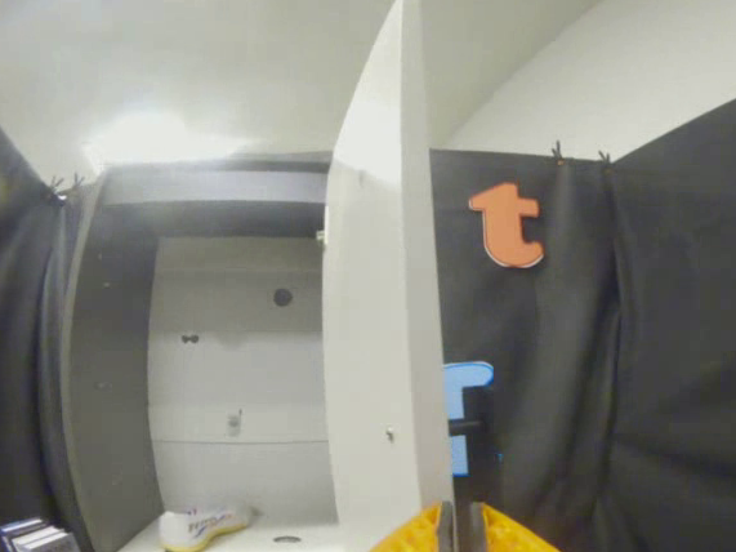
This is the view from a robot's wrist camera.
Compare pixel (x=271, y=498) with pixel (x=593, y=133): which one is closer to the camera? Answer in a sentence.
Answer: Pixel (x=271, y=498) and pixel (x=593, y=133) differ in depth, and the closer of them is pixel (x=271, y=498).
Camera distance of pixel (x=581, y=61) in cm? Answer in a sentence.
Answer: The distance from the camera to pixel (x=581, y=61) is 127.7 centimeters.
Are the camera and pixel (x=521, y=187) separated by more than 200 centimeters?
Answer: No
Quick one: pixel (x=696, y=148) or pixel (x=731, y=515), which is farther out from the camera? Answer in a sentence.
Answer: Between pixel (x=731, y=515) and pixel (x=696, y=148), the greater distance from the camera belongs to pixel (x=696, y=148).
Next, the distance between pixel (x=271, y=498) and pixel (x=521, y=187). I need it in cm. Answer in a sentence.
Answer: The direct distance between pixel (x=271, y=498) and pixel (x=521, y=187) works out to 103.5 centimeters.
